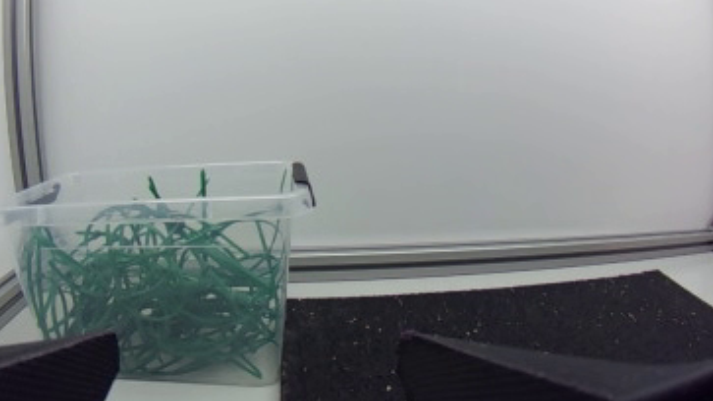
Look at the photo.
In this image, the depth of the spot at 470,223 is roughly 679 mm.
Behind the spot at 330,40, at a greater camera distance, sits the spot at 580,232, by 134 mm.
In camera coordinates, the spot at 48,191 has a depth of 392 mm.
The spot at 63,140 and the spot at 470,223 are 628 mm apart.
The estimated depth of the spot at 466,77 from the camera is 628 mm.
The vector from the spot at 466,77 to the spot at 330,40 has a length of 204 mm.
The spot at 242,61 is at a depth of 573 mm.
